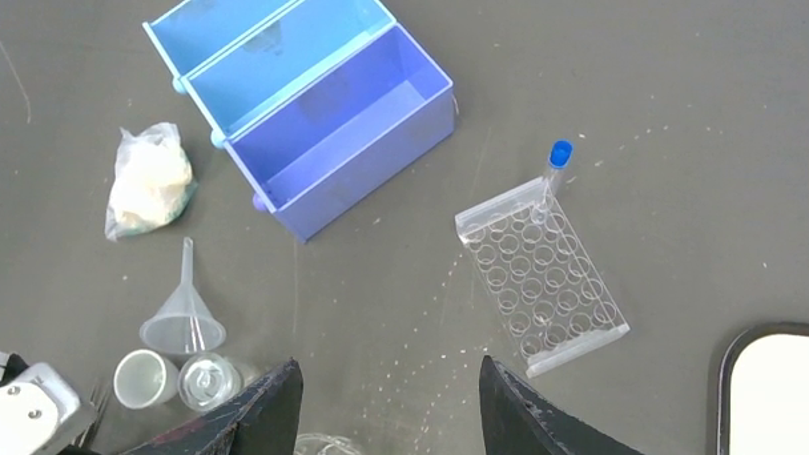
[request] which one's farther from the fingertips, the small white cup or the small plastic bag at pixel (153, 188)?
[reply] the small plastic bag
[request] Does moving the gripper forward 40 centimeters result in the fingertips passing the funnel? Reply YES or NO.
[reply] YES
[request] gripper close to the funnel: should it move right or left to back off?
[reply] right
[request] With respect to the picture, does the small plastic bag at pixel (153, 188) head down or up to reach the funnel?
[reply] down
